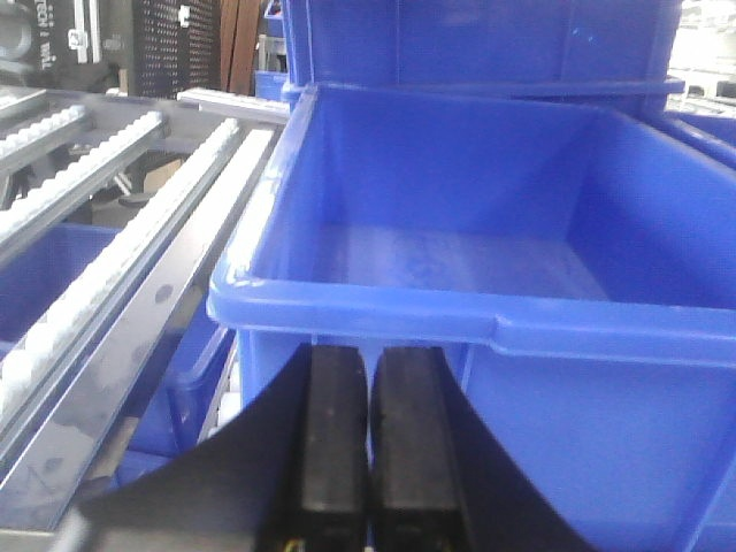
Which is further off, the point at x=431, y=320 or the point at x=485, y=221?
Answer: the point at x=485, y=221
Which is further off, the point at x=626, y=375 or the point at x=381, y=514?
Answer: the point at x=626, y=375
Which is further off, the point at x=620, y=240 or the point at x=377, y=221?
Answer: the point at x=377, y=221
